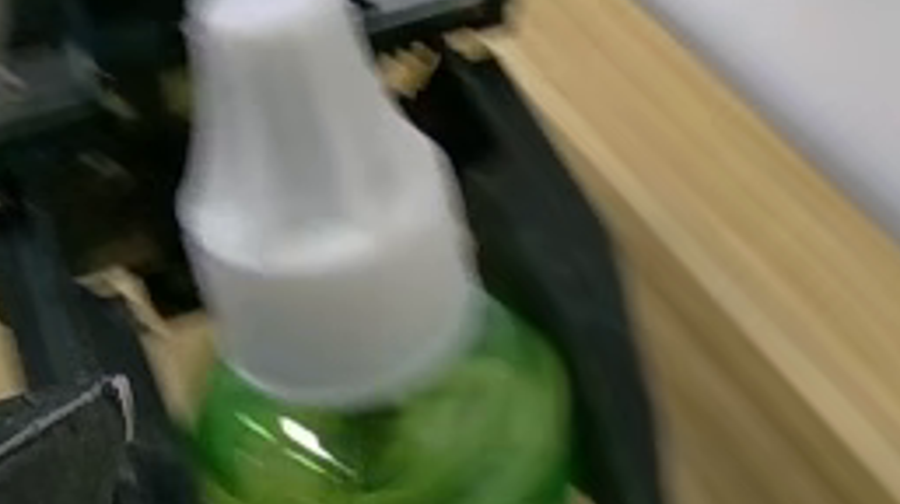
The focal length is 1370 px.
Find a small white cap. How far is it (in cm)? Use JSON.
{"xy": [320, 211], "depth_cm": 12.9}
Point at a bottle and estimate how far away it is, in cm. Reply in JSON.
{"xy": [383, 439], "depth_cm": 14.0}
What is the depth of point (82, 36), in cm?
16.1
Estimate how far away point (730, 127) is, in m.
0.382
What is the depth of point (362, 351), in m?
0.135
